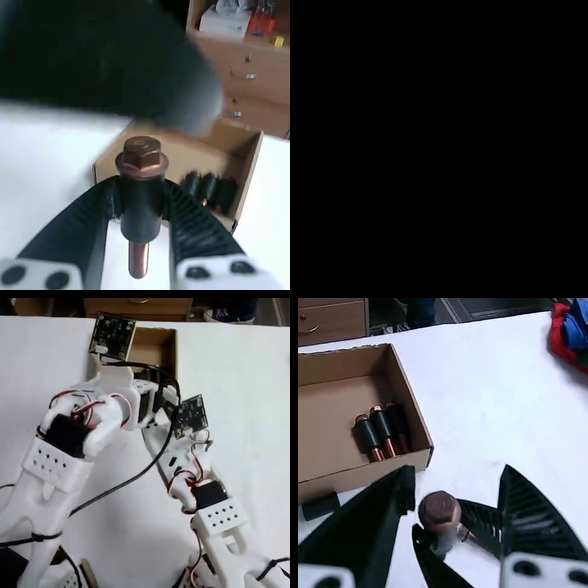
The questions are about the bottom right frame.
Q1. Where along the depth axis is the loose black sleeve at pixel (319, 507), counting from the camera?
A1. 0.30 meters

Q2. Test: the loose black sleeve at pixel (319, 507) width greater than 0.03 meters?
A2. No

